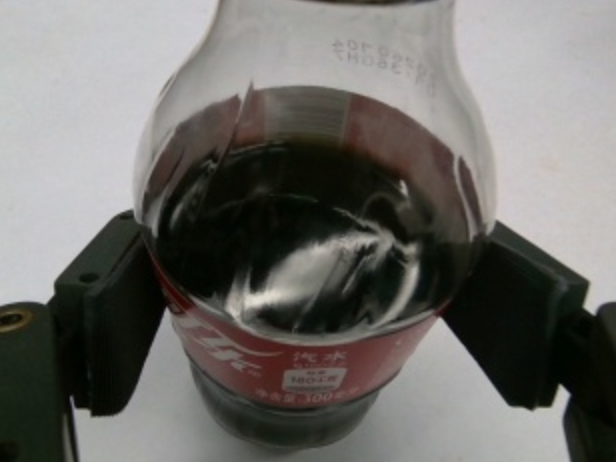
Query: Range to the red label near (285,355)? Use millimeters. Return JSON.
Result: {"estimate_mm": 70}
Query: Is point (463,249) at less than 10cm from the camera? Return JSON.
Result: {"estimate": true}
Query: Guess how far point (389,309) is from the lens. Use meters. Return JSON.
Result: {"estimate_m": 0.070}
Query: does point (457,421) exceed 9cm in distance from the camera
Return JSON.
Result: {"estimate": true}
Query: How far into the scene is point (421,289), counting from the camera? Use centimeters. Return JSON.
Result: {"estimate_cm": 7.2}
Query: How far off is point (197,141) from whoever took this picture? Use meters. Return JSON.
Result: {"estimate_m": 0.071}
